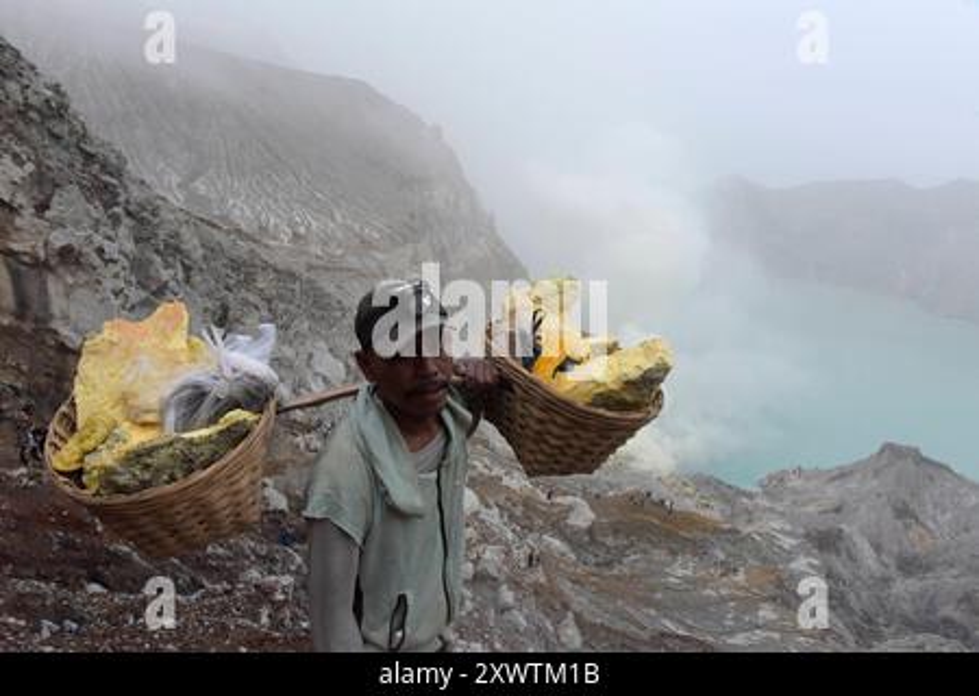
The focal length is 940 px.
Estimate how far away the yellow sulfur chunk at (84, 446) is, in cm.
262.1
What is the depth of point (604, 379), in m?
2.709
